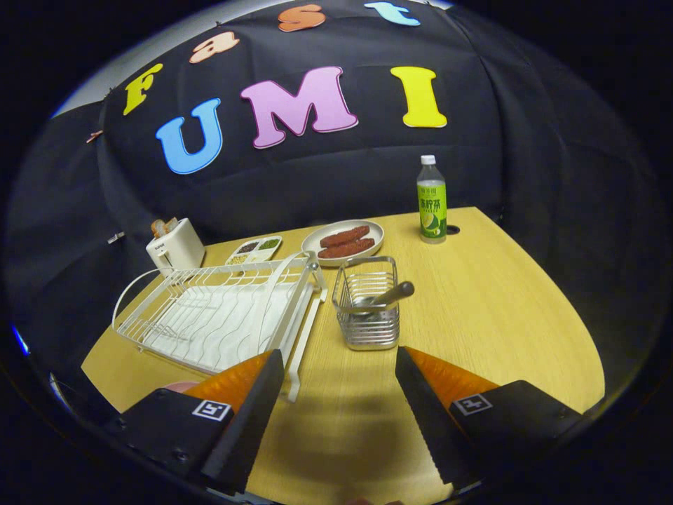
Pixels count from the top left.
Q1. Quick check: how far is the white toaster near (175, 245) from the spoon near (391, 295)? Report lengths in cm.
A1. 61.3 centimetres

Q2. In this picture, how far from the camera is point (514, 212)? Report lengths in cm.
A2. Close to 68.1 centimetres.

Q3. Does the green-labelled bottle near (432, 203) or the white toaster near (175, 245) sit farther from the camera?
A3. Probably the white toaster.

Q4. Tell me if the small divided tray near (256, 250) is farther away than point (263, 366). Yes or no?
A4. yes

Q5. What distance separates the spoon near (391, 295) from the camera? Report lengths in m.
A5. Somewhere near 0.207 metres.

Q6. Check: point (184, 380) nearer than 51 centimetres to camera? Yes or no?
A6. yes

